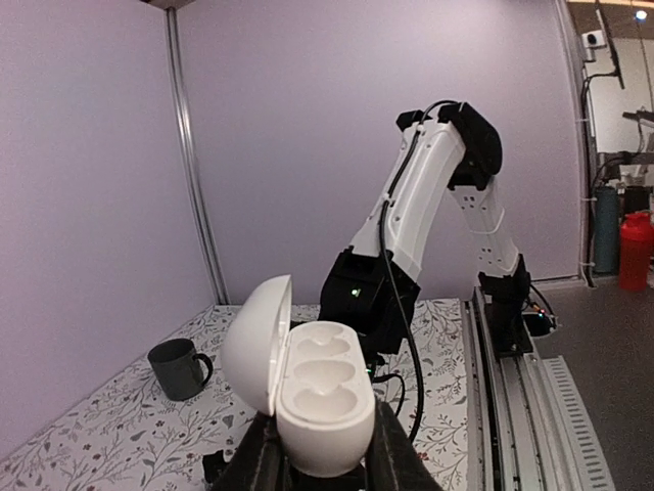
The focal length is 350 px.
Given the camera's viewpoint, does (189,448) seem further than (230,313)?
No

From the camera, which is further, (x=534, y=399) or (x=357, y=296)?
(x=534, y=399)

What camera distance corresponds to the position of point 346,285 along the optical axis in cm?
31.4

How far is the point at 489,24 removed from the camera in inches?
24.69

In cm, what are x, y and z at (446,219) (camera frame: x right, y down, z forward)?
(29.0, -5.2, 79.5)

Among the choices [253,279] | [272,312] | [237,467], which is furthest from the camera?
[253,279]

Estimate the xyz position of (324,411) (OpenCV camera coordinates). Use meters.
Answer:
(0.000, 0.038, 0.072)

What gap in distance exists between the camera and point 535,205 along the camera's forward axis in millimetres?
707

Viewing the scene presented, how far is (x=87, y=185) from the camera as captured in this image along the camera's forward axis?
2.071ft

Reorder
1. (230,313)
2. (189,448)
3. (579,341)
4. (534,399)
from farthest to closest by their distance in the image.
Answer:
1. (230,313)
2. (579,341)
3. (189,448)
4. (534,399)

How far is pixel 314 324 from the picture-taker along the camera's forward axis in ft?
0.341

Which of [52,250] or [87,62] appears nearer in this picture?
[52,250]

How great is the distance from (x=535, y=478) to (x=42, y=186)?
2.970ft

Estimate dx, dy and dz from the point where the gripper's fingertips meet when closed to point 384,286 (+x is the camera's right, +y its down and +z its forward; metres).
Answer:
(0.051, -0.013, 0.199)

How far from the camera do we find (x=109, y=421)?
0.484 metres

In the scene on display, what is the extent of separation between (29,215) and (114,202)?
226 mm

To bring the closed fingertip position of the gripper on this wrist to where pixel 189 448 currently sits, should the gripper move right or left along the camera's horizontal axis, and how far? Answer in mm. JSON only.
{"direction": "left", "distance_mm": 198}

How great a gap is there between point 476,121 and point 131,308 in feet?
2.585

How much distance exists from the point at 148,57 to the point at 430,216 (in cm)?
89.2

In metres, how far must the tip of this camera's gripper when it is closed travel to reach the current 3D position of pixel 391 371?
0.503

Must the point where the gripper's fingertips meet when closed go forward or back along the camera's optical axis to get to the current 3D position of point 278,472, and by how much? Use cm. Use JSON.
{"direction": "back", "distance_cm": 2.5}

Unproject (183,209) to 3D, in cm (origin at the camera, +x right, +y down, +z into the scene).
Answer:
(-40.1, -9.1, 93.7)

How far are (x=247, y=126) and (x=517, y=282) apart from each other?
29.17 inches

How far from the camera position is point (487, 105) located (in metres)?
0.685

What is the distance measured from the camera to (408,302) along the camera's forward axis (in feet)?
0.981

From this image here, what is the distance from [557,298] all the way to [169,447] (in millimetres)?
803

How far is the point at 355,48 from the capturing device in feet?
2.435
